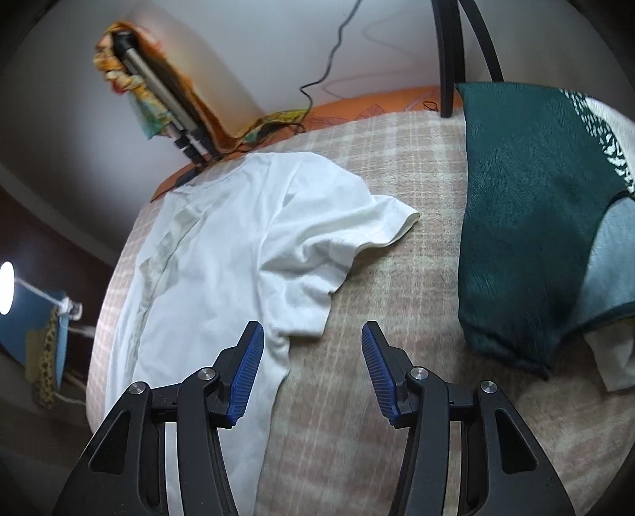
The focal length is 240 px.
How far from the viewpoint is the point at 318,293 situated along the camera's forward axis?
0.154m

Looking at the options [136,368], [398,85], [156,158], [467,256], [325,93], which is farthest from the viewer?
[156,158]

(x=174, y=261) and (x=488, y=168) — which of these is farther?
(x=174, y=261)

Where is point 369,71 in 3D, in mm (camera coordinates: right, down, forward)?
(74, -247, 233)

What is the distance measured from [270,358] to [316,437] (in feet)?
0.197

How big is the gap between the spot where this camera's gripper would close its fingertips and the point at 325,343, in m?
0.019

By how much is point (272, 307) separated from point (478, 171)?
14.9cm

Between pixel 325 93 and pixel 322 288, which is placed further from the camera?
pixel 325 93

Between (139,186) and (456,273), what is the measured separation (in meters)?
0.781

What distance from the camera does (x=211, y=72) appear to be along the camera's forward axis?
0.260 metres

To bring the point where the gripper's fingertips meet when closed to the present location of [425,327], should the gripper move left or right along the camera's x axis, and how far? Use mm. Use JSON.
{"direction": "right", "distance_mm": 61}

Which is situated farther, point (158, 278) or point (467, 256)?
point (158, 278)

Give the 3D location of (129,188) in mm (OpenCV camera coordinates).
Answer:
(-577, -238, 580)

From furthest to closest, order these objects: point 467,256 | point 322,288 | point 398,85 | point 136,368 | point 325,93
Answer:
point 325,93 > point 398,85 > point 136,368 > point 322,288 > point 467,256

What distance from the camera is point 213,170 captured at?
35.2 centimetres

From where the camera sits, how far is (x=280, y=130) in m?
0.308

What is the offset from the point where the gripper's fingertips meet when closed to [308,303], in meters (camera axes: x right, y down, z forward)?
(-0.004, -0.011, 0.026)

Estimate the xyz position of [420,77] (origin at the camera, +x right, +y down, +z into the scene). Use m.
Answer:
(0.139, -0.238, 0.218)

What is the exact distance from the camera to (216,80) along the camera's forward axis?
0.274m

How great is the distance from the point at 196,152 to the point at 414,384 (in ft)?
1.481

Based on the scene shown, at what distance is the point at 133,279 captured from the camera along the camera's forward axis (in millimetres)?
314

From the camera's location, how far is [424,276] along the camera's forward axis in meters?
0.132

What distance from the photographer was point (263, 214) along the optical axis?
0.227 meters

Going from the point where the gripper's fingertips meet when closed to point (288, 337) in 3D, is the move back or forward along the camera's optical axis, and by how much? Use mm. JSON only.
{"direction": "forward", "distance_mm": 23}

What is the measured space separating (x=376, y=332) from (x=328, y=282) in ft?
0.200

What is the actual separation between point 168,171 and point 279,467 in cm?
62.2

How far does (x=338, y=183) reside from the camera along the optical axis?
188 mm
